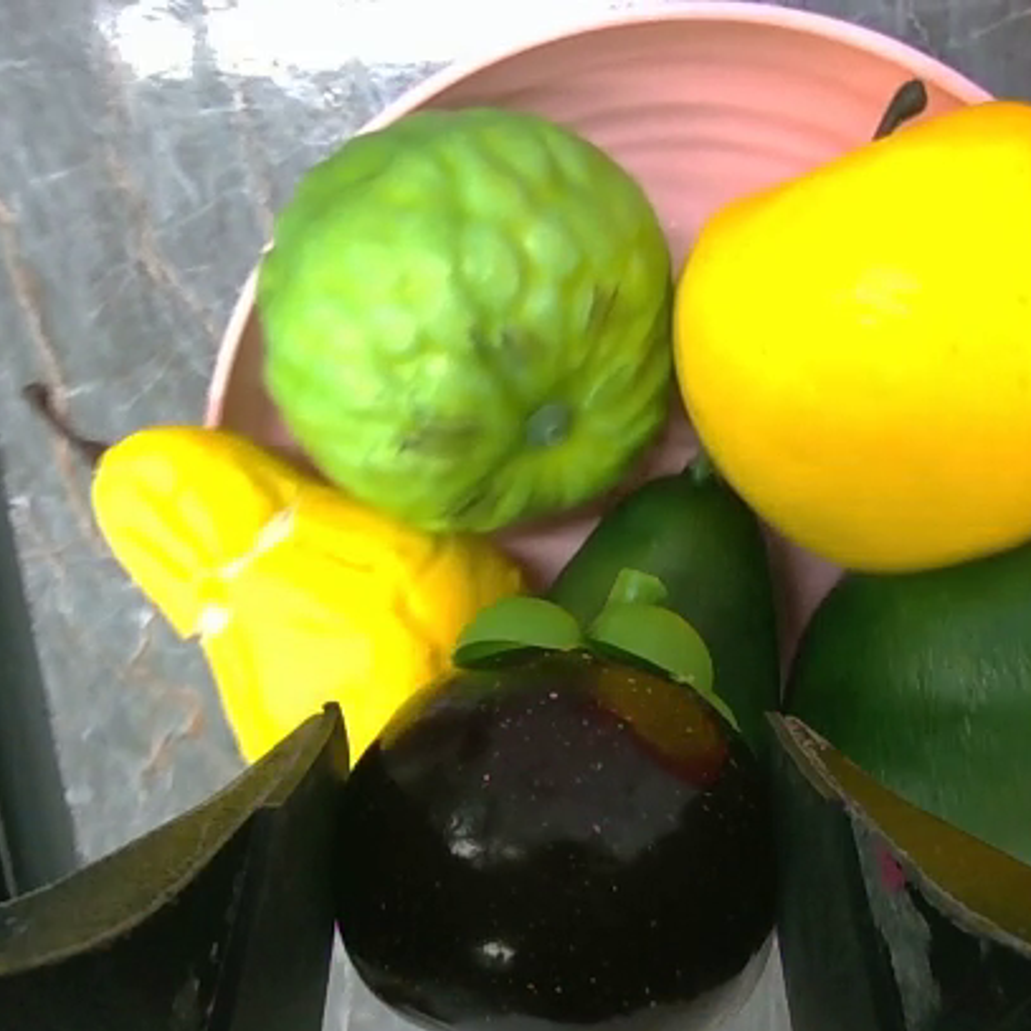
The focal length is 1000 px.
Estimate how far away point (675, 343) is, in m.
0.170
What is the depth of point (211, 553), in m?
0.186
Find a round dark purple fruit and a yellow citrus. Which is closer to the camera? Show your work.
Round dark purple fruit: pixel (558, 862), depth ≈ 12.0 cm
Yellow citrus: pixel (918, 330), depth ≈ 14.4 cm
Comparison: 12.0 < 14.4
Answer: round dark purple fruit
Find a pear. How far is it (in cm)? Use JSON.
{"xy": [284, 586], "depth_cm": 18.4}
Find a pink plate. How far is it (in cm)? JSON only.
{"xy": [778, 39], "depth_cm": 17.6}
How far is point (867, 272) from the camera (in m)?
0.144
